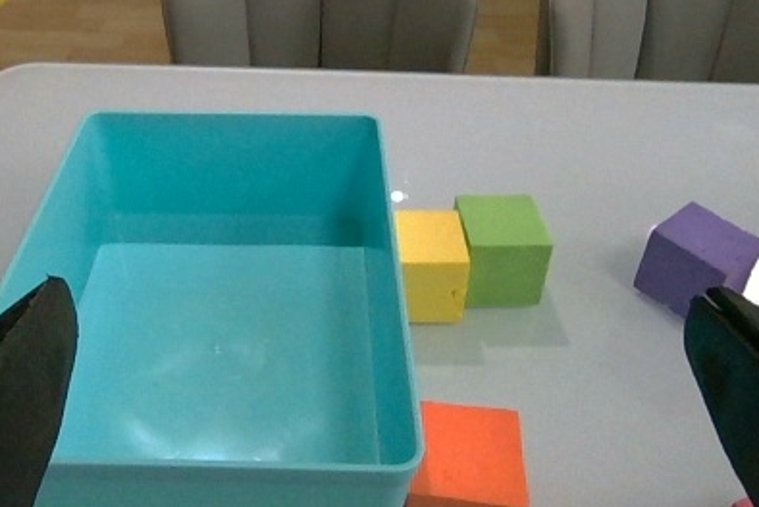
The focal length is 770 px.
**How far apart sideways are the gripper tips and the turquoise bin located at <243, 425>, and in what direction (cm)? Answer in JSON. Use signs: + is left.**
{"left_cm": 4.7}

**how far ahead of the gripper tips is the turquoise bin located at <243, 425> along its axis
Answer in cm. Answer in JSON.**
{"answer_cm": 25.5}

